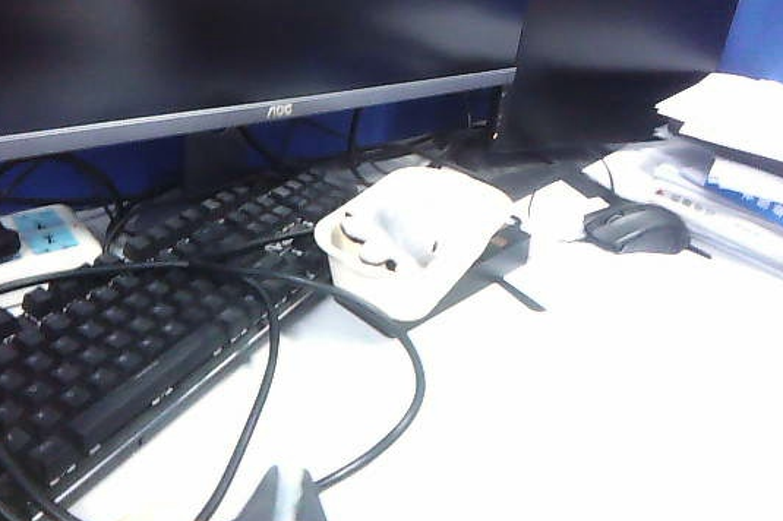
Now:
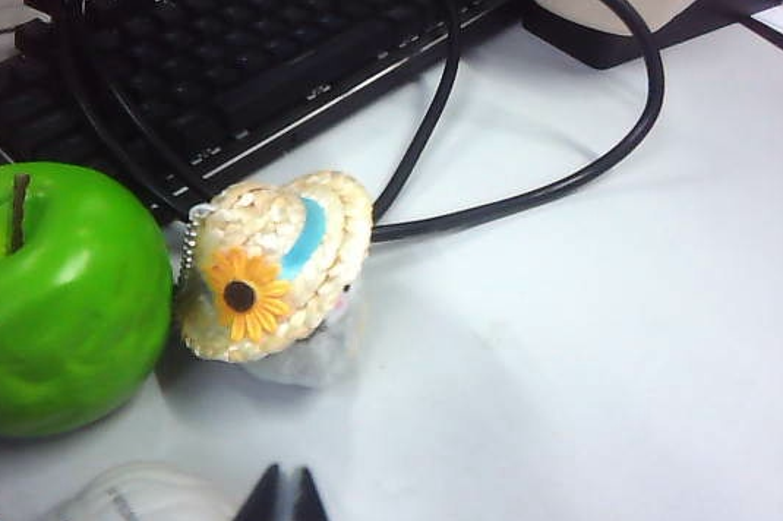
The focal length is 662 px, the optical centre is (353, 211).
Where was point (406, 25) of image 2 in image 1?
[235, 324]
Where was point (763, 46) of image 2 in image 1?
[512, 303]
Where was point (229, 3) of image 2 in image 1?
[84, 318]
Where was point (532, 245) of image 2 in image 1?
[337, 520]
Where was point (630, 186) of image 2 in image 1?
[413, 451]
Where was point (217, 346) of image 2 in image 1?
out of view
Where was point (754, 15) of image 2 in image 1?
[505, 277]
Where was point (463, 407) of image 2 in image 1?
out of view
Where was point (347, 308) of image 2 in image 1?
out of view
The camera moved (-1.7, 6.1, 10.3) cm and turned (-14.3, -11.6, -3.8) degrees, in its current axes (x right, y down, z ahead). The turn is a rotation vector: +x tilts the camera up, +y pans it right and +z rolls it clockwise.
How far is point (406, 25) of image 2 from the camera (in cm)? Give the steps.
Same point in image 1: (235, 324)
Lens distortion: small
With the camera's turn undone = (235, 324) rotated by (14.3, 11.6, 3.8) degrees = (370, 153)
Shift in y = 153 − 25 = 128 px
Pixels from centre = 153 − 211 = -58 px
Depth = (focal length × move down − pixels from centre × move ahead) / shift = (662 × 6.1 − (-58) × 10.3) / 128 = (4038.2 − (-597.4)) / 128 = 4635.6 / 128 = 36.2 cm
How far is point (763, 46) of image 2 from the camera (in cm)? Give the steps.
Same point in image 1: (512, 303)
Lens distortion: small
With the camera's turn undone = (512, 303) rotated by (14.3, 11.6, 3.8) degrees = (661, 153)
Shift in y = 153 − 46 = 107 px
Pixels from centre = 153 − 211 = -58 px
Depth = (focal length × move down − pixels from centre × move ahead) / shift = (662 × 6.1 − (-58) × 10.3) / 107 = (4038.2 − (-597.4)) / 107 = 4635.6 / 107 = 43.3 cm
